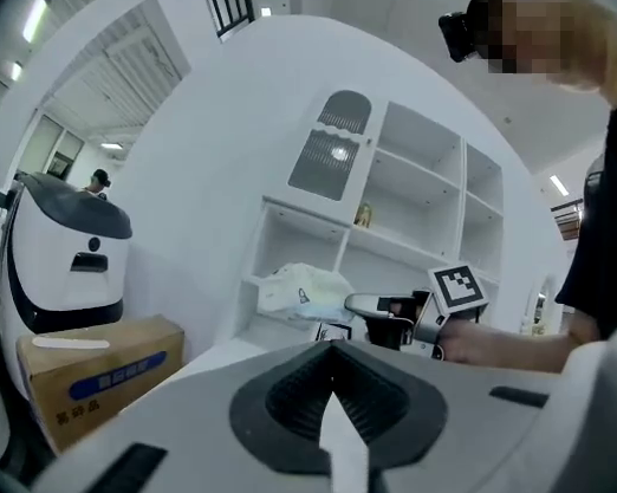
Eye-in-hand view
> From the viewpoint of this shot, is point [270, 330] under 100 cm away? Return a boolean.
true
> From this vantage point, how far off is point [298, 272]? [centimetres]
25.4 cm
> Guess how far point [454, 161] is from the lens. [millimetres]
621 mm
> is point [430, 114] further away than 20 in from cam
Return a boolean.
true
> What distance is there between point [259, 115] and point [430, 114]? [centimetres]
112.4 cm
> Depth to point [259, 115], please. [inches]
35.4 in
